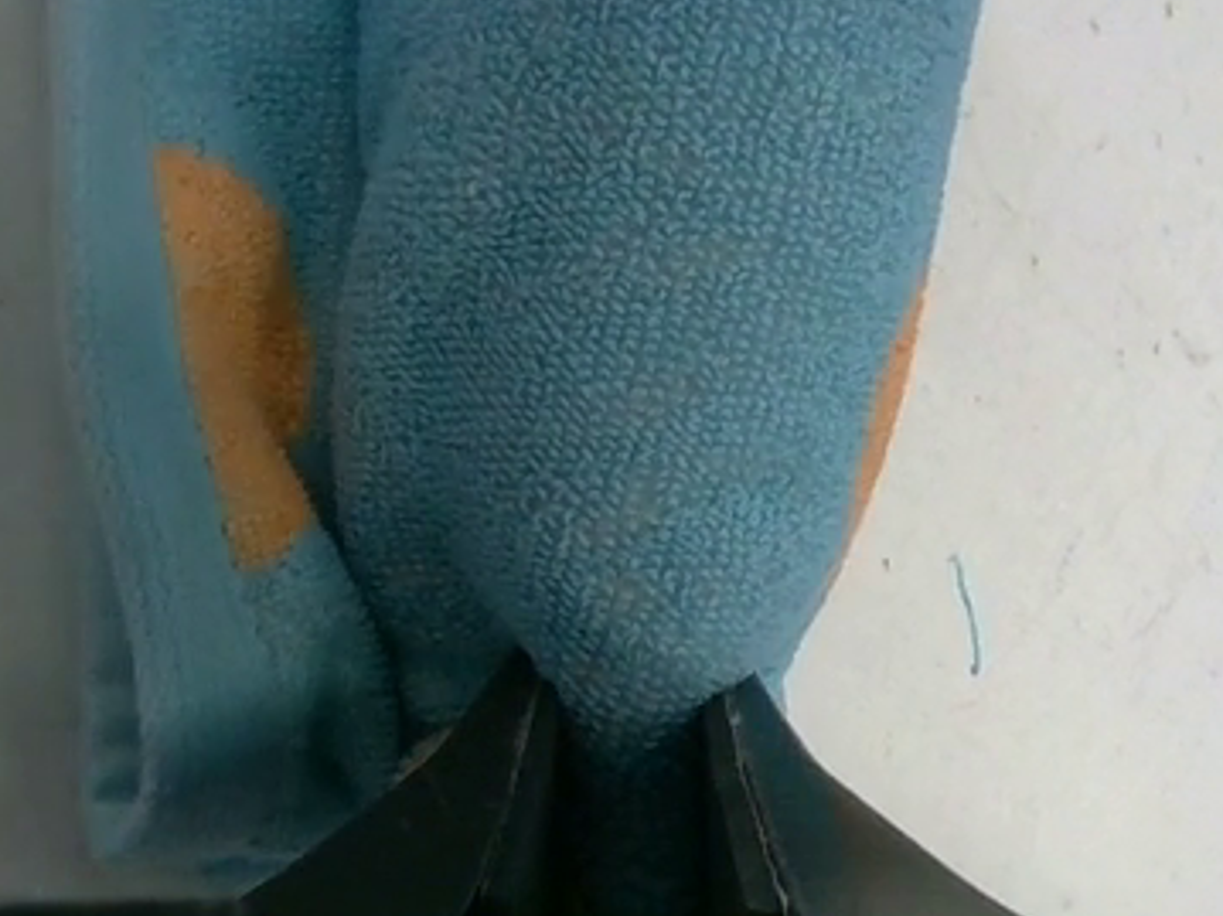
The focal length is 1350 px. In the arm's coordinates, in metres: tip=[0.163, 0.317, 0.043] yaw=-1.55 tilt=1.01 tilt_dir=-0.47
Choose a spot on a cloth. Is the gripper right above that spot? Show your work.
Cloth: at (505, 80)
Spot straight below the gripper: (465, 652)
Offset right in the picture ≈ -0.025 m (measured parallel to the ground, though from here the point appears right of the landing spot)
Offset up in the picture ≈ 0.060 m
Picture right, in the arm's axes = (cos(yaw), sin(yaw)) = (cos(-1.55), sin(-1.55)) = (0.021, -1.000)
Picture up, in the arm's axes = (-sin(yaw), cos(yaw)) = (1.000, 0.021)
Move = offset right × picture right + offset up × picture up = -0.025 × (0.021, -1.000) + 0.060 × (1.000, 0.021) = (0.059, 0.026) m
New position = tip + move = (0.163, 0.317) + (0.059, 0.026) = (0.222, 0.343) m
Length of the move = √(0.059² + 0.026²) = 0.064 m
Lined up (within 0.02 m)? 0.064 ≥ 0.02, so no
